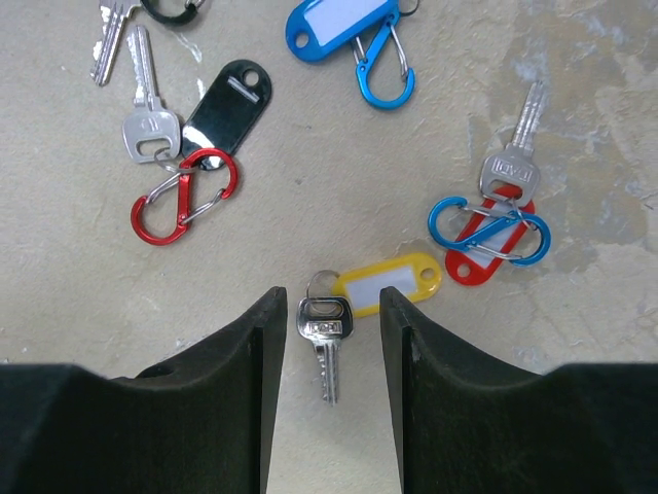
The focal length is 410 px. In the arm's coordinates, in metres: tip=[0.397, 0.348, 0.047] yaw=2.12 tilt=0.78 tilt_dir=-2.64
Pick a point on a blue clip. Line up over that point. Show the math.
Blue clip: at (506, 220)
Where the gripper would land: (330, 280)
Gap right in the image ≈ 0.074 m
Gap up in the image ≈ 0.026 m
Image right, in the arm's axes = (cos(yaw), sin(yaw)) = (cos(2.12), sin(2.12)) = (-0.522, 0.853)
Image up, in the arm's axes = (-sin(yaw), cos(yaw)) = (-0.853, -0.522)
Move = gap right × image right + gap up × image up = 0.074 × (-0.522, 0.853) + 0.026 × (-0.853, -0.522) = (-0.061, 0.050) m
Goal = tip + move = (0.397, 0.348) + (-0.061, 0.050) = (0.336, 0.398) m
Length of the move = √((-0.061)² + 0.050²) = 0.079 m
Already lined up (within 0.02 m)? 0.079 ≥ 0.02, so no
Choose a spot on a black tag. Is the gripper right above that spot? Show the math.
Black tag: at (233, 103)
Where the gripper would land: (330, 280)
Gap right in the image ≈ -0.039 m
Gap up in the image ≈ 0.074 m
Image right, in the arm's axes = (cos(yaw), sin(yaw)) = (cos(2.12), sin(2.12)) = (-0.522, 0.853)
Image up, in the arm's axes = (-sin(yaw), cos(yaw)) = (-0.853, -0.522)
Move = gap right × image right + gap up × image up = -0.039 × (-0.522, 0.853) + 0.074 × (-0.853, -0.522) = (-0.043, -0.072) m
Goal = tip + move = (0.397, 0.348) + (-0.043, -0.072) = (0.354, 0.276) m
Length of the move = √((-0.043)² + (-0.072)²) = 0.084 m
Lined up (within 0.02 m)? 0.084 ≥ 0.02, so no
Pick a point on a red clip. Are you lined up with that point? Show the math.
Red clip: at (188, 164)
Where the gripper would land: (330, 280)
Gap right in the image ≈ -0.057 m
Gap up in the image ≈ 0.050 m
Image right, in the arm's axes = (cos(yaw), sin(yaw)) = (cos(2.12), sin(2.12)) = (-0.522, 0.853)
Image up, in the arm's axes = (-sin(yaw), cos(yaw)) = (-0.853, -0.522)
Move = gap right × image right + gap up × image up = -0.057 × (-0.522, 0.853) + 0.050 × (-0.853, -0.522) = (-0.013, -0.075) m
Goal = tip + move = (0.397, 0.348) + (-0.013, -0.075) = (0.384, 0.273) m
Length of the move = √((-0.013)² + (-0.075)²) = 0.076 m
Lined up (within 0.02 m)? 0.076 ≥ 0.02, so no
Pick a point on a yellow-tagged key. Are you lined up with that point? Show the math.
Yellow-tagged key: at (414, 273)
Where the gripper would land: (330, 280)
Gap right in the image ≈ 0.035 m
Gap up in the image ≈ 0.004 m
Image right, in the arm's axes = (cos(yaw), sin(yaw)) = (cos(2.12), sin(2.12)) = (-0.522, 0.853)
Image up, in the arm's axes = (-sin(yaw), cos(yaw)) = (-0.853, -0.522)
Move = gap right × image right + gap up × image up = 0.035 × (-0.522, 0.853) + 0.004 × (-0.853, -0.522) = (-0.022, 0.028) m
Goal = tip + move = (0.397, 0.348) + (-0.022, 0.028) = (0.375, 0.376) m
Length of the move = √((-0.022)² + 0.028²) = 0.036 m
Lined up (within 0.02 m)? 0.036 ≥ 0.02, so no
